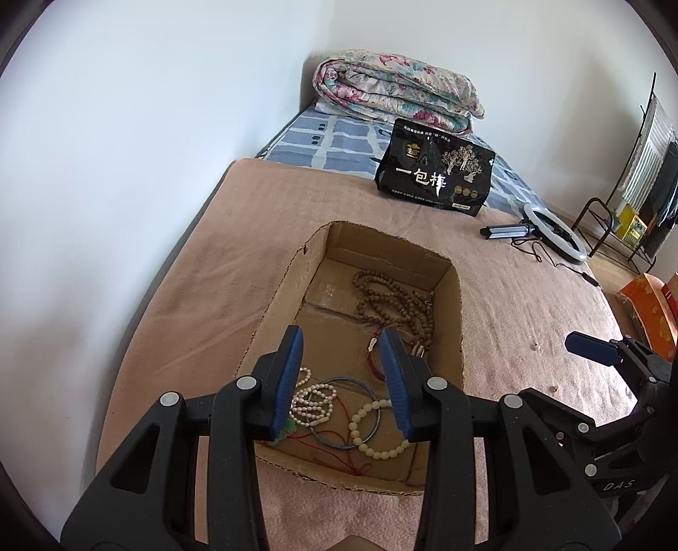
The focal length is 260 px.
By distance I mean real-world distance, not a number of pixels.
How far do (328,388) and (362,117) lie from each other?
103.3 centimetres

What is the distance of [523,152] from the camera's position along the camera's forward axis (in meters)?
1.37

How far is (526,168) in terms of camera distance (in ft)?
4.74

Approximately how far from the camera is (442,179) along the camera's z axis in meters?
0.47

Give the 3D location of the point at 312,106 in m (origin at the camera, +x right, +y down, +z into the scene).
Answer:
(-0.121, -0.716, 1.004)

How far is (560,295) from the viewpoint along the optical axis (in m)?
0.39

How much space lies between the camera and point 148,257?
27.0 cm

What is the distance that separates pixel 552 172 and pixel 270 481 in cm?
228.7

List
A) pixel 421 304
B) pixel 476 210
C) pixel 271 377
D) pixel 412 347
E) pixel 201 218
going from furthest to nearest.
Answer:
pixel 476 210
pixel 201 218
pixel 421 304
pixel 412 347
pixel 271 377

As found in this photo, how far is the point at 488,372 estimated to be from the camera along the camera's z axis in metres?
0.26

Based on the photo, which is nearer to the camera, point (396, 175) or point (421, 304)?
point (421, 304)

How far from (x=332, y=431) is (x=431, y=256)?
22.3 cm

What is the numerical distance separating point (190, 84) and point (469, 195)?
0.54 m

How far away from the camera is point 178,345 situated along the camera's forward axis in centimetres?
22.7

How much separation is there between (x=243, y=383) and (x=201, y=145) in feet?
1.30

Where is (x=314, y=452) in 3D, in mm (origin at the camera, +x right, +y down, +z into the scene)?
(-21, 159, 183)

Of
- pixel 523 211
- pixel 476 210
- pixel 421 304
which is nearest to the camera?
pixel 421 304

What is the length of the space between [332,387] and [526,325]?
0.32 metres

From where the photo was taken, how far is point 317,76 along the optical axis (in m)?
0.81

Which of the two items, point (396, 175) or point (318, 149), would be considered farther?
point (318, 149)

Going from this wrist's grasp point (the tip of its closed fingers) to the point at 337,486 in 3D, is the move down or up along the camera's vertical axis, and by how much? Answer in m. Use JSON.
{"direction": "down", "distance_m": 0.108}

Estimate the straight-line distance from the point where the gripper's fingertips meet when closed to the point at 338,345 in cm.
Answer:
13.9

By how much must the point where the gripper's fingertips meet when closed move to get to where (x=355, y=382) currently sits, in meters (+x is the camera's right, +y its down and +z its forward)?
(0.016, 0.076, 0.103)

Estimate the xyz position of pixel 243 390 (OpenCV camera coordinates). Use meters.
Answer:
(-0.032, 0.041, 0.075)

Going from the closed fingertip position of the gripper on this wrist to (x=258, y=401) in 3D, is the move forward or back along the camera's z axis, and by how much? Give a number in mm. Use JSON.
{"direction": "back", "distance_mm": 56}

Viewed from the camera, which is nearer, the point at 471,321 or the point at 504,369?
the point at 504,369

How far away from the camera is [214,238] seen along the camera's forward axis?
0.34 metres
